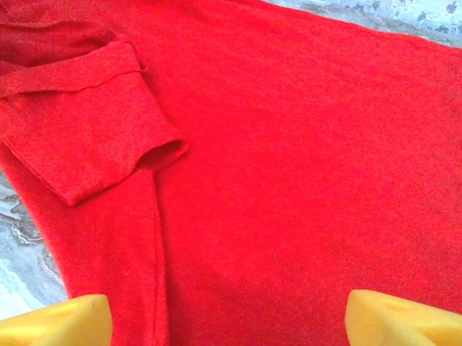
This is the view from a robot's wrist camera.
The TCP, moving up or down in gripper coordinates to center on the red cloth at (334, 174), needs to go 3.3 cm down.
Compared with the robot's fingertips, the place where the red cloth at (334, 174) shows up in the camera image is higher.
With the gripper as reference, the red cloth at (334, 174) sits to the right.
